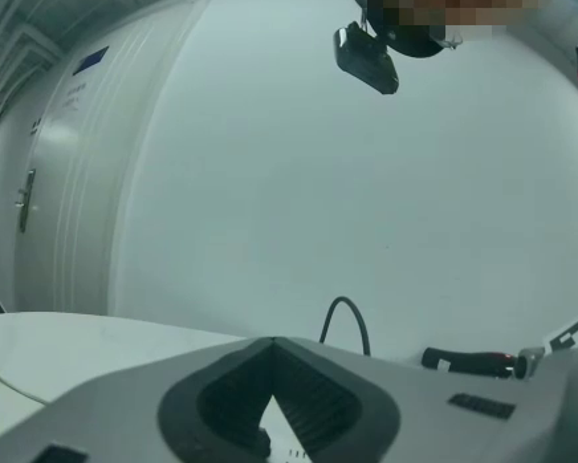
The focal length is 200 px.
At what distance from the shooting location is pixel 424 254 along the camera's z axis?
37.2cm

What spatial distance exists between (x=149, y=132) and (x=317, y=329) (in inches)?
26.07

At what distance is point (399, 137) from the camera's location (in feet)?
1.297

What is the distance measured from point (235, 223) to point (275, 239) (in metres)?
0.092

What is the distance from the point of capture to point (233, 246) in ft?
1.341

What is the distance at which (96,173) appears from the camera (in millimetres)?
461

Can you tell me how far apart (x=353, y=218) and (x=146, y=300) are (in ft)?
1.734

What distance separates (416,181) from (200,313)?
0.554 m

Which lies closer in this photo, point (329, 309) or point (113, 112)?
point (329, 309)

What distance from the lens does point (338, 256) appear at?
388 mm

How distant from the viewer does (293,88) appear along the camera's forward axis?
426mm

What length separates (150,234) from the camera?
0.429 metres

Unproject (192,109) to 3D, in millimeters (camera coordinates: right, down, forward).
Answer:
(-245, -324, 446)

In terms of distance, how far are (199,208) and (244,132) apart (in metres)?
0.205

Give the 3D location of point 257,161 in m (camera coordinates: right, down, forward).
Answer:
(-0.066, -0.153, 0.419)

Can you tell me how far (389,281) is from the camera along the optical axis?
0.374m

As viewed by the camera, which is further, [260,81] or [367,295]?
[260,81]

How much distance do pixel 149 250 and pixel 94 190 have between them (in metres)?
0.312

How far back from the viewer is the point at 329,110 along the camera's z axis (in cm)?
41.4

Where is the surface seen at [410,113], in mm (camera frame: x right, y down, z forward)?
(285, -275, 398)
